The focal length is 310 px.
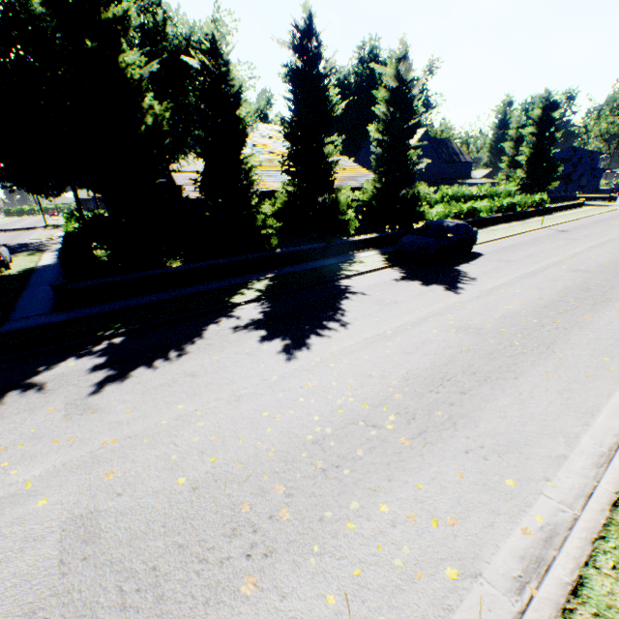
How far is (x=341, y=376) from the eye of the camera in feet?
19.3

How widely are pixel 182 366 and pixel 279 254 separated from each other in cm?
874

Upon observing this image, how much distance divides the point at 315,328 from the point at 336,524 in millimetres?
5053

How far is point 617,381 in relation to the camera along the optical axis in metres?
5.38

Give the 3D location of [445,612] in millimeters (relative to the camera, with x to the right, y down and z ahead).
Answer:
(1131, 2524, 2576)

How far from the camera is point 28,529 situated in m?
3.38

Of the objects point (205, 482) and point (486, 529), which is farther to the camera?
point (205, 482)

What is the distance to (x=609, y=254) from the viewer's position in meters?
14.1

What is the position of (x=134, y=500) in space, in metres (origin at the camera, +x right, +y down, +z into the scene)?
(-2.06, 2.25, 3.65)

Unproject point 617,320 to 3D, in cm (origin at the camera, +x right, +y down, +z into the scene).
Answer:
(761, 27, 765)

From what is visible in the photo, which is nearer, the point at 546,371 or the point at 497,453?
the point at 497,453

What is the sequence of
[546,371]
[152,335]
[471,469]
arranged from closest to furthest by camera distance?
[471,469], [546,371], [152,335]

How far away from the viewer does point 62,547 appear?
3.19m

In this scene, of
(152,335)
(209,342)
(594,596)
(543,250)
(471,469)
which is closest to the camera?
(594,596)

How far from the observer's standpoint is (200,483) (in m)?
3.83

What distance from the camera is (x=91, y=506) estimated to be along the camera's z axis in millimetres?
3607

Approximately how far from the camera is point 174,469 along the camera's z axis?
13.3 feet

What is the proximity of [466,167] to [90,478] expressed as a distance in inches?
2591

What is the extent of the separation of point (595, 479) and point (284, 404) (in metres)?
4.10

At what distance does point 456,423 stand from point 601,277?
35.4ft

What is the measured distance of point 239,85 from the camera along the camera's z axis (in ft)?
40.3

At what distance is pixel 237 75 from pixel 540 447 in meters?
14.4

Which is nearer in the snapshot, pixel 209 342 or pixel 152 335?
pixel 209 342
